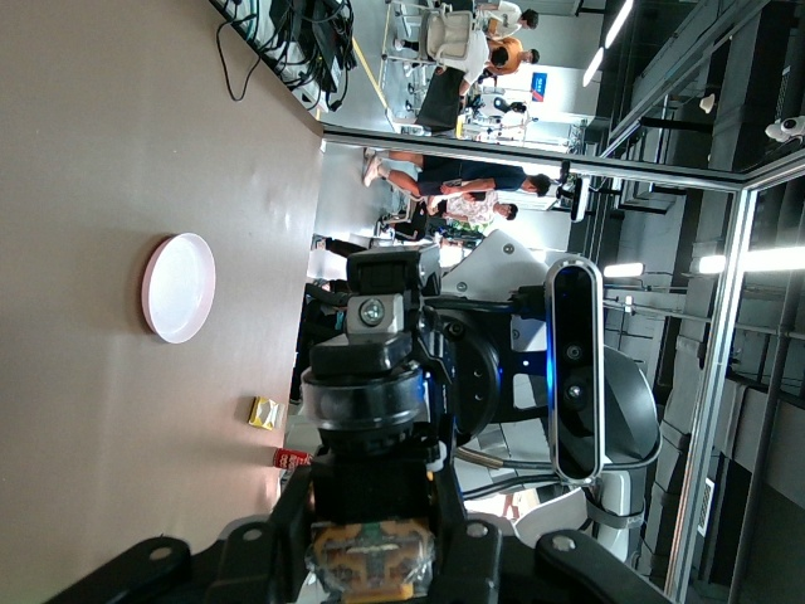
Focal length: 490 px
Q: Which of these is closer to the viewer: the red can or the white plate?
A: white plate
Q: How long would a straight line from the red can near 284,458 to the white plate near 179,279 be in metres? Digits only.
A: 0.862
